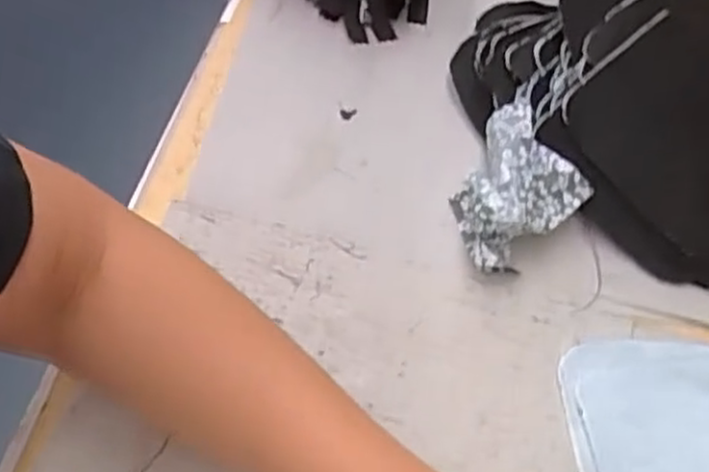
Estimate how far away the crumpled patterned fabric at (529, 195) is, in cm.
45.1
